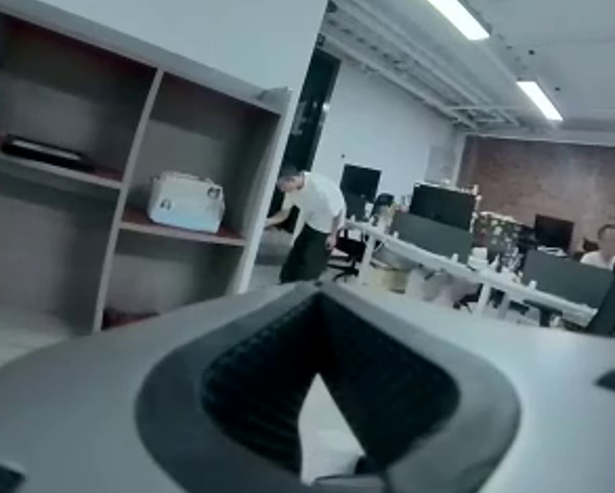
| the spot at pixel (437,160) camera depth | 193.4 in |
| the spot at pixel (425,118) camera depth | 181.2 in |
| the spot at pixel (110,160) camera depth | 21.8 in |
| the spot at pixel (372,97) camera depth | 159.8 in |
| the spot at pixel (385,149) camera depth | 175.2 in |
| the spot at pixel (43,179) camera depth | 19.7 in |
